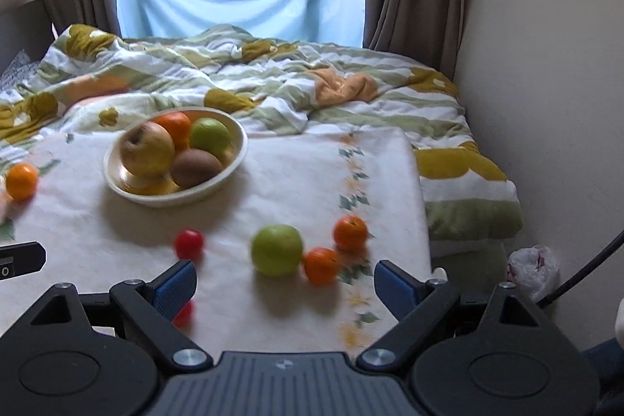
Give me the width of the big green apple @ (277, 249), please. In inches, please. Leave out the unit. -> 1.9
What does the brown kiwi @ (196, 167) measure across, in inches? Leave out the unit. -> 2.0
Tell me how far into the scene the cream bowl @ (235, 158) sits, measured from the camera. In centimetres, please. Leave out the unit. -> 40.4
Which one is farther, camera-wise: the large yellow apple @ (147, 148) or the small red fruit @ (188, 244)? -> large yellow apple
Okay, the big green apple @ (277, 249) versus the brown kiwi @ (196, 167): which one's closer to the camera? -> big green apple
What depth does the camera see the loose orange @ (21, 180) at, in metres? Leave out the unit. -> 0.345
